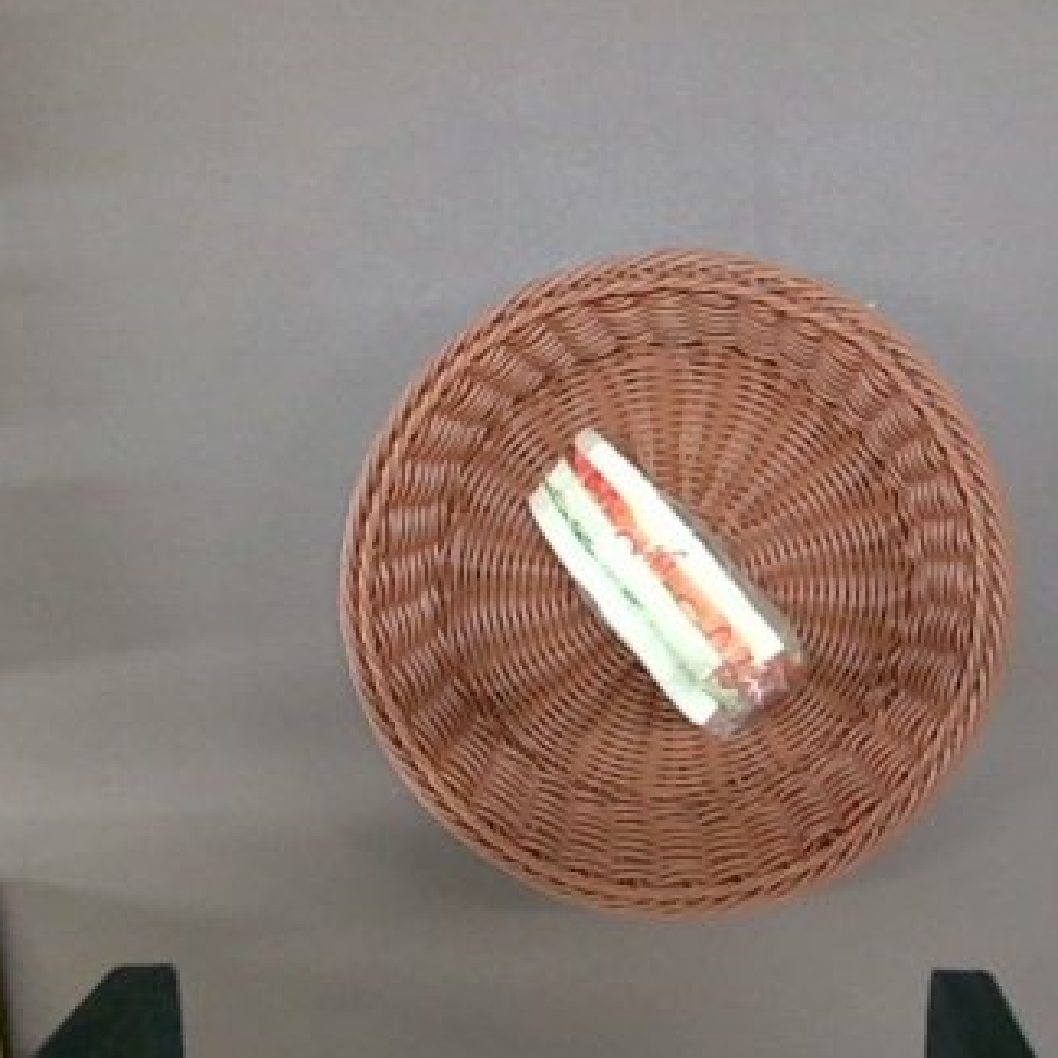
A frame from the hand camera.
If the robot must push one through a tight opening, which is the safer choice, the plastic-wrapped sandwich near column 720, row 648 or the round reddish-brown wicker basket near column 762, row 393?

The plastic-wrapped sandwich

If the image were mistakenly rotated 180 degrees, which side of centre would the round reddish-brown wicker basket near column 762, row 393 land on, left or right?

Left

